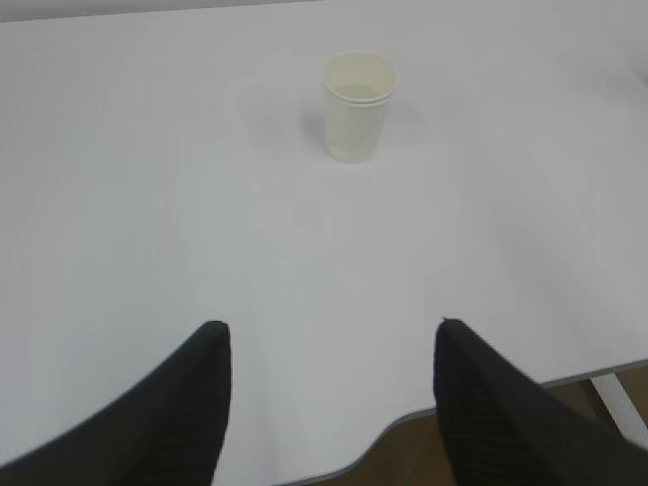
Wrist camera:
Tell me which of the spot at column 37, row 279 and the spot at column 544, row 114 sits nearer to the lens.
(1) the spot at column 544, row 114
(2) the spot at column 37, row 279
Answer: (2) the spot at column 37, row 279
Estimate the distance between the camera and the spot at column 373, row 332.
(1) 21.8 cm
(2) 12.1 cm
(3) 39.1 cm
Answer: (3) 39.1 cm
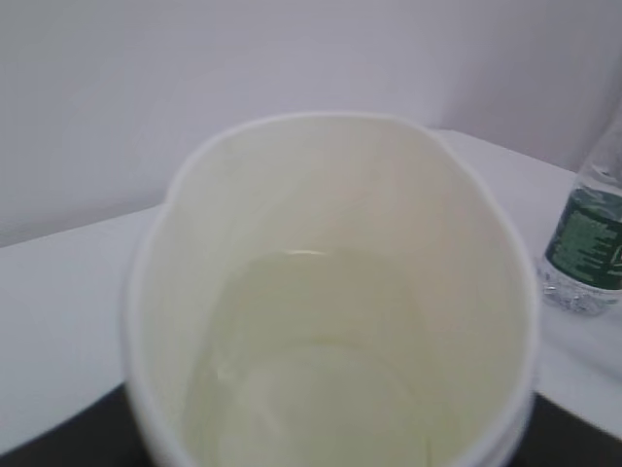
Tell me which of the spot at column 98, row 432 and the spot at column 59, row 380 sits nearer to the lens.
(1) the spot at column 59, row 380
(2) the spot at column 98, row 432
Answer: (2) the spot at column 98, row 432
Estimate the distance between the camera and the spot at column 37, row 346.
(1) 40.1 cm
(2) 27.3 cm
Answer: (2) 27.3 cm
